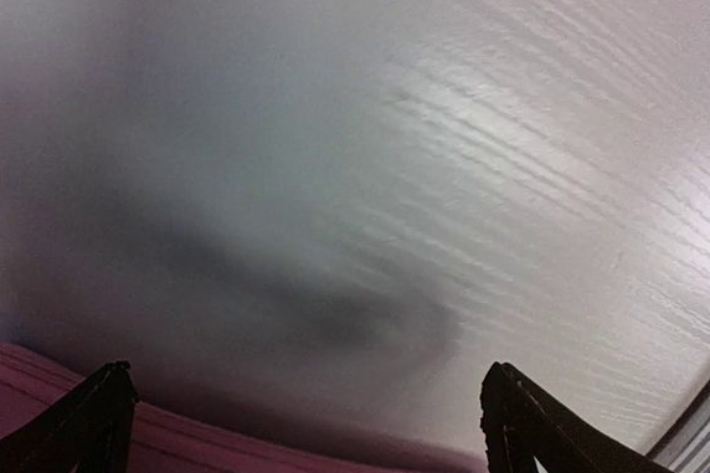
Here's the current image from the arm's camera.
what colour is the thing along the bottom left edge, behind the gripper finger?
It's a dark pink or maroon colour.
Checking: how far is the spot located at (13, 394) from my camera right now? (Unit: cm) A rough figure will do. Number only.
10
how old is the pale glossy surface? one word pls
Unknown
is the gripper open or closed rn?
The gripper is open.
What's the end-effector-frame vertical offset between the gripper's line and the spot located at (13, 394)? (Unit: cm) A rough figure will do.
2 down
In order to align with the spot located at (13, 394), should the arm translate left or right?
left
